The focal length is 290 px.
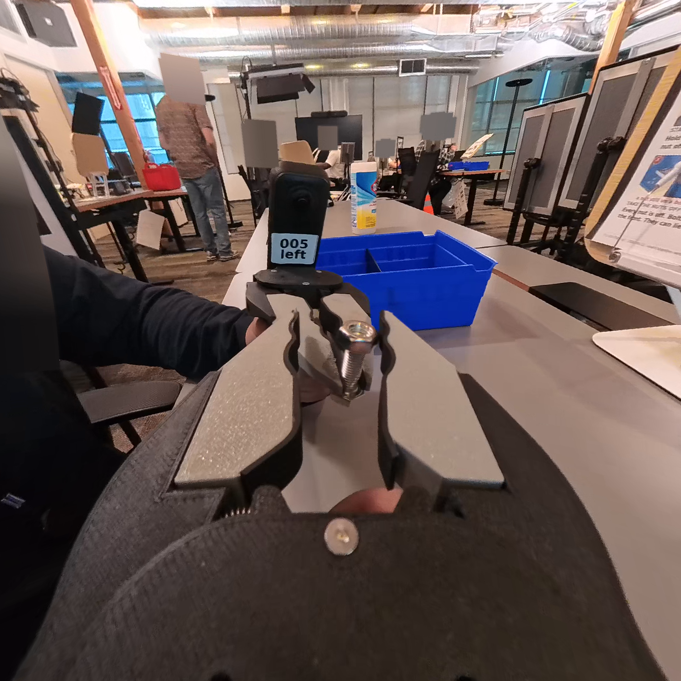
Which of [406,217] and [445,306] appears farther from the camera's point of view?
[406,217]

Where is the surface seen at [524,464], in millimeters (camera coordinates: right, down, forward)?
(42, 29, 66)

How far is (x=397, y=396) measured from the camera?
0.084 metres

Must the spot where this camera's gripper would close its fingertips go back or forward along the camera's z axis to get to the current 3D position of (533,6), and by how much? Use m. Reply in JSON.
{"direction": "forward", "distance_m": 4.070}

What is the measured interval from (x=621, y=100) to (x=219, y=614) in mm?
1086

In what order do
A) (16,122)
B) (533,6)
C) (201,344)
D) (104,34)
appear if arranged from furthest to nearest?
(533,6)
(104,34)
(16,122)
(201,344)

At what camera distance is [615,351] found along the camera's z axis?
0.364 meters

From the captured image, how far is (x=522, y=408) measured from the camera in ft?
0.980

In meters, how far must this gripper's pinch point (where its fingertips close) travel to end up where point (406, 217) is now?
1.210

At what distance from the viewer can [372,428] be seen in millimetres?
288

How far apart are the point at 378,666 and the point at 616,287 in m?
0.726

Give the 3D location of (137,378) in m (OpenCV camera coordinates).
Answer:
(-1.162, 0.220, 1.635)

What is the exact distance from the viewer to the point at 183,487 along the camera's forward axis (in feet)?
0.201

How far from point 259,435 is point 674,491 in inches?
12.96

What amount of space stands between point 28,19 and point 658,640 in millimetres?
6827

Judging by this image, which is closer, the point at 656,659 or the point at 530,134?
the point at 656,659

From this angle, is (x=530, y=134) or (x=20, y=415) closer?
(x=20, y=415)

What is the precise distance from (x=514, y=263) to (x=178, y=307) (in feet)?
2.307

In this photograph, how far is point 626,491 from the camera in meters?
0.223

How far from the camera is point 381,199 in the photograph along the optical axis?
5.597ft

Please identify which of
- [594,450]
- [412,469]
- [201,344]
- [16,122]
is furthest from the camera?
[16,122]

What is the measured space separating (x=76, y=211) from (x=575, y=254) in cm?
345.5

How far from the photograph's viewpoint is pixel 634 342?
38.0 cm

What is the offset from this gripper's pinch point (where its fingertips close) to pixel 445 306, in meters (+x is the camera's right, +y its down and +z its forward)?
(0.153, -0.034, 0.263)

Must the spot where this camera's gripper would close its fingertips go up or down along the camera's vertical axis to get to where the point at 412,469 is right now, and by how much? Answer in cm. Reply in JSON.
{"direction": "down", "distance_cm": 4.5}

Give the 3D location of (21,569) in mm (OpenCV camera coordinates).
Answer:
(-261, 187, 233)

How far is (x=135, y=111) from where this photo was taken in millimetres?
4834
